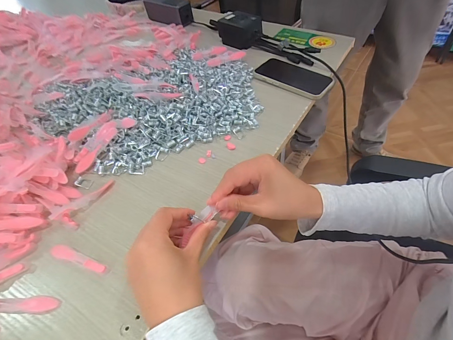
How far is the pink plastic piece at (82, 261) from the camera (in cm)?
26.4
